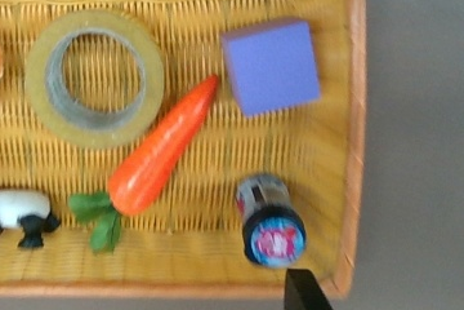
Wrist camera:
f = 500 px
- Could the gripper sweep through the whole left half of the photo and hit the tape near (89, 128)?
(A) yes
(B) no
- A
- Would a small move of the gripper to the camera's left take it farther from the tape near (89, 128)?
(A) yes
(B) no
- B
